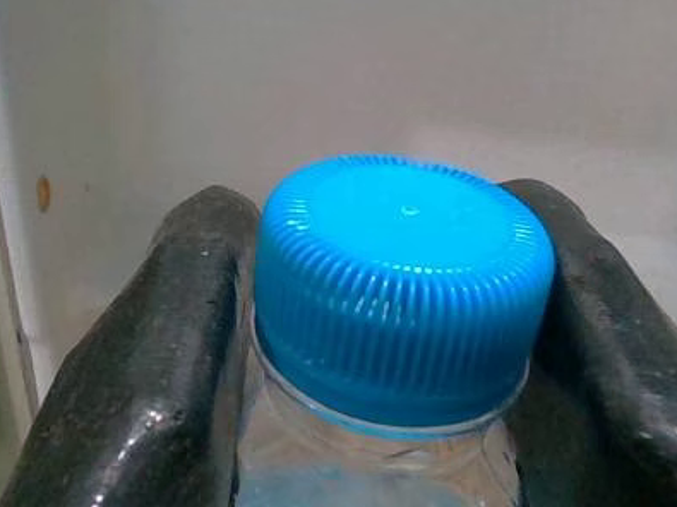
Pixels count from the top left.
Operator: Report the depth value at the blue ribbed cap @ (407, 271).
(A) 6.3 centimeters
(B) 11.1 centimeters
(C) 34.2 centimeters
(D) 19.5 centimeters
Robot: (A)
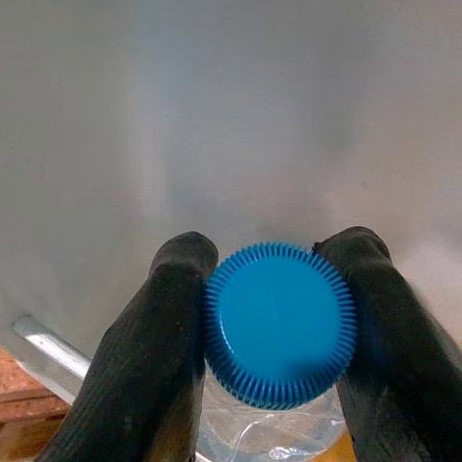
Operator: Report the depth value at the blue cap @ (280, 322).
(A) 6.8 centimeters
(B) 11.7 centimeters
(C) 4.0 centimeters
(D) 20.0 centimeters
Robot: (A)
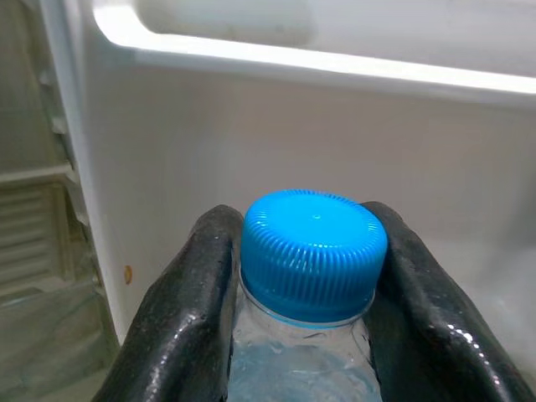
Operator: Report the depth value at the blue ribbed cap @ (315, 246).
(A) 6.2 centimeters
(B) 4.0 centimeters
Robot: (A)
